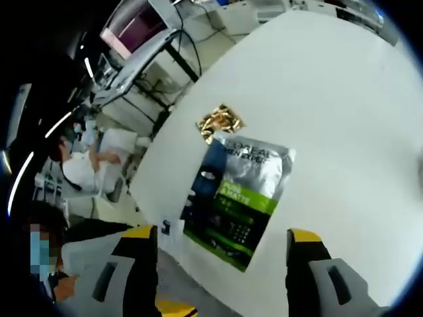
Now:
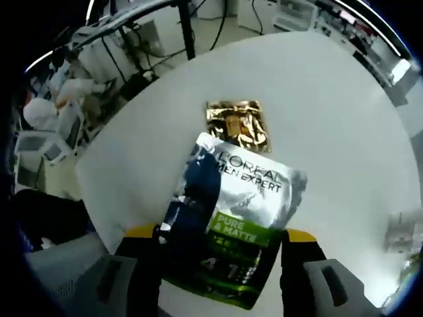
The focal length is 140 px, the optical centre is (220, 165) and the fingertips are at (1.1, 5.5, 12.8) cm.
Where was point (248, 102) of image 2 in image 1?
[218, 107]
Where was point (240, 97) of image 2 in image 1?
[217, 106]
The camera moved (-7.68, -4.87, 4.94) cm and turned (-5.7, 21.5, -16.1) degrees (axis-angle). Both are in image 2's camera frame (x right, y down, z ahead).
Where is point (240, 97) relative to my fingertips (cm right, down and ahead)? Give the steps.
Match in image 1: (217, 106)
Lens distortion: small
Corrected for the turn = (217, 106) rotated by (5.7, -21.5, 16.1) degrees = (182, 78)
Shift in x = 182 - 240 = -58 px
Pixels from centre = 182 - 220 = -38 px
Depth = (focal length * move right - pixels from centre * move ahead) / shift = (140 * (-7.68) - (-38) * 4.94) / (-58) = (-1075.2 - (-187.72)) / (-58) = -887.48 / (-58) = 15.3 cm
Right of the camera ~ 2.4 cm
Down from the camera ~ -8.1 cm
Offset = (right, down, depth) - fingertips = (2.4, -8.1, 15.3) - (1.1, 5.5, 12.8) = (1.3, -13.6, 2.5) cm
Is that point where the fingertips would close? no
